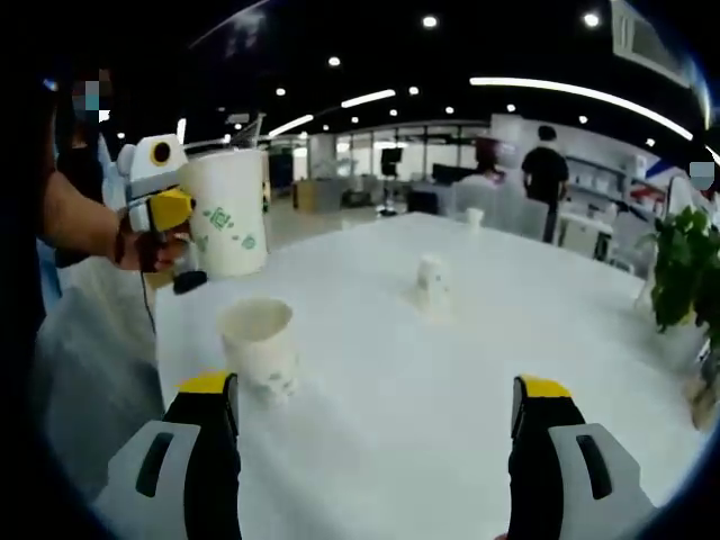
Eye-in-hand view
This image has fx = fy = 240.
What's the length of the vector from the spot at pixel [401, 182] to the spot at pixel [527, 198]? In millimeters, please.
4928 millimeters or so.
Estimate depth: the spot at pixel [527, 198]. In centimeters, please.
I'd estimate 102.2 centimeters.
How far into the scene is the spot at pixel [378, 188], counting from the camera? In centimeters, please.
It's 589.7 centimeters away.
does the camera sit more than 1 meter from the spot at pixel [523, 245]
no
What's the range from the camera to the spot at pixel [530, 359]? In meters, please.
I'd say 0.270 meters.
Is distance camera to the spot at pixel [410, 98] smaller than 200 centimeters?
no
